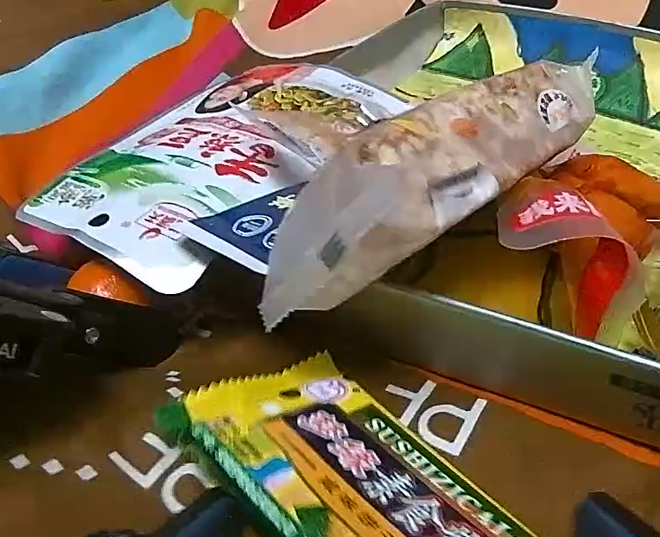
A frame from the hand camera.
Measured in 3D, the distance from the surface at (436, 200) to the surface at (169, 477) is 9.2 centimetres.
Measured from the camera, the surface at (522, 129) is 18.4 centimetres away.
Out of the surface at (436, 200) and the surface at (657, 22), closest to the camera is the surface at (436, 200).
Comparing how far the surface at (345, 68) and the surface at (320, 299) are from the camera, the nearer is the surface at (320, 299).
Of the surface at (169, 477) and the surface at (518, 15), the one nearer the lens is the surface at (169, 477).
